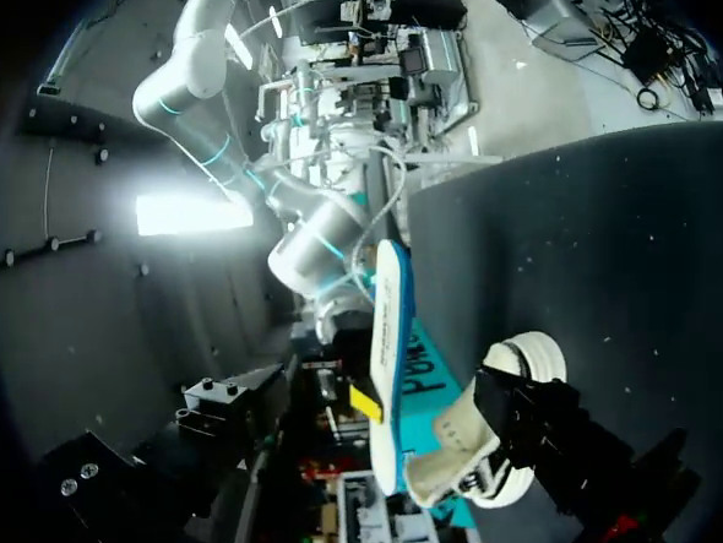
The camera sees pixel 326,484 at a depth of 192 cm.
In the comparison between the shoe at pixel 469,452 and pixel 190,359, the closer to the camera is the shoe at pixel 469,452.
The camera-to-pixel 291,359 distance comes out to 579 cm.
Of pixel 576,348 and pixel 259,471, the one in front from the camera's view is pixel 576,348.
